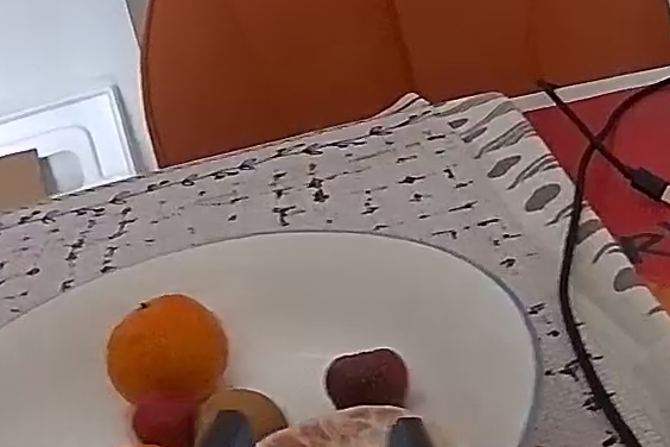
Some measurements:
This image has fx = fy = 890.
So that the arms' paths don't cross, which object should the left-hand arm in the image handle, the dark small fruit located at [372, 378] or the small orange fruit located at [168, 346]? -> the small orange fruit
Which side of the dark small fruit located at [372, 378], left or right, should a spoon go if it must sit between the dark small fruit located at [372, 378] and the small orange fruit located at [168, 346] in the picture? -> left
